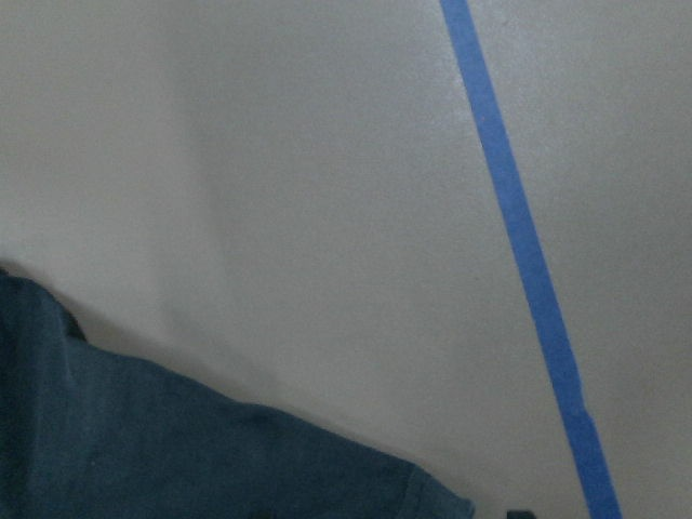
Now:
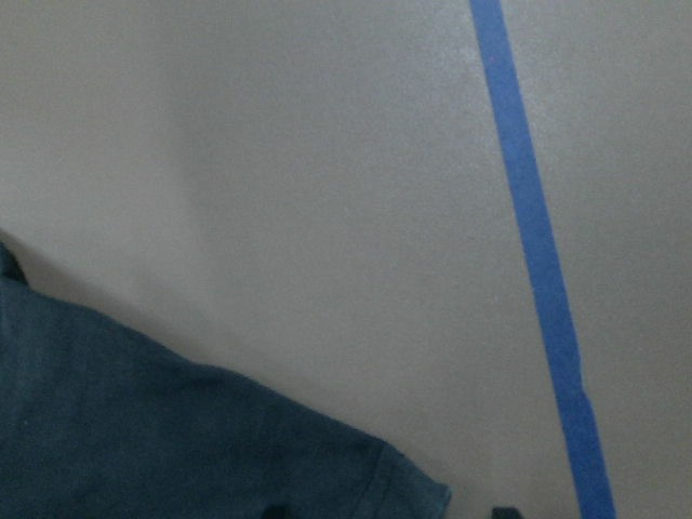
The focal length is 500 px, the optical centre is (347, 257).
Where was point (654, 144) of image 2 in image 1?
[633, 187]
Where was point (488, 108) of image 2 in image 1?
[483, 162]
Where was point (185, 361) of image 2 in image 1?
[231, 401]
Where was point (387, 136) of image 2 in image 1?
[396, 191]
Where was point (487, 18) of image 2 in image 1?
[477, 82]
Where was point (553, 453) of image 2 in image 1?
[562, 466]
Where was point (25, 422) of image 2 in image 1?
[93, 463]
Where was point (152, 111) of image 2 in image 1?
[187, 179]
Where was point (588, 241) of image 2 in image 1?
[580, 276]
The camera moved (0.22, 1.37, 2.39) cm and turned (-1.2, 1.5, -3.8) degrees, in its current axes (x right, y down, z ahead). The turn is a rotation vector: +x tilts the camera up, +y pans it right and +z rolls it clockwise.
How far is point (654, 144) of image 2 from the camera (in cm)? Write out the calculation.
In image 1: (633, 187)
Lens distortion: small
With the camera's turn undone = (633, 187) rotated by (1.2, -1.5, 3.8) degrees = (621, 196)
Parallax in y = 196 - 144 = 52 px
Pixels from centre = 196 - 257 = -61 px
Depth = (focal length * move down - pixels from centre * move ahead) / parallax = (500 * 1.37 - (-61) * 2.39) / 52 = (685 - (-145.79)) / 52 = 830.79 / 52 = 16.0 cm
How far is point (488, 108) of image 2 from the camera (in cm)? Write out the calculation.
In image 1: (483, 162)
Lens distortion: small
With the camera's turn undone = (483, 162) rotated by (1.2, -1.5, 3.8) degrees = (476, 161)
Parallax in y = 161 - 108 = 53 px
Pixels from centre = 161 - 257 = -96 px
Depth = (focal length * move down - pixels from centre * move ahead) / parallax = (500 * 1.37 - (-96) * 2.39) / 53 = (685 - (-229.44)) / 53 = 914.44 / 53 = 17.3 cm
